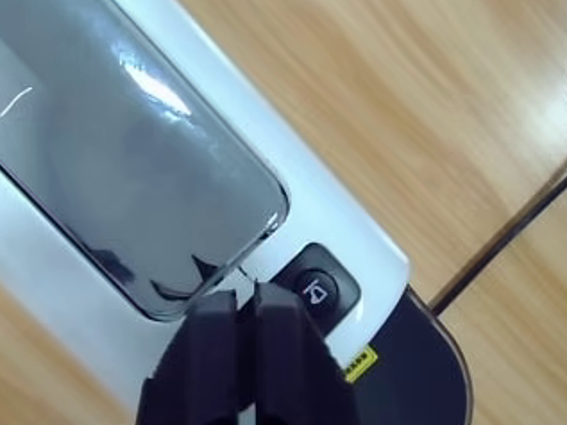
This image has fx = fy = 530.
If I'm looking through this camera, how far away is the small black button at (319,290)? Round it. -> Approximately 14 cm.
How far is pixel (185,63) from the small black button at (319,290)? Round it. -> Approximately 7 cm.
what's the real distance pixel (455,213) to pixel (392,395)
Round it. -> Approximately 23 cm.
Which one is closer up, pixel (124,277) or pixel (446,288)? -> Pixel (124,277).
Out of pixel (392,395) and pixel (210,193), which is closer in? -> Pixel (210,193).
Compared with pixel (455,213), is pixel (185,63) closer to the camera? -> Yes.
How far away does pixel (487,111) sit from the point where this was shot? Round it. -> Approximately 42 cm.
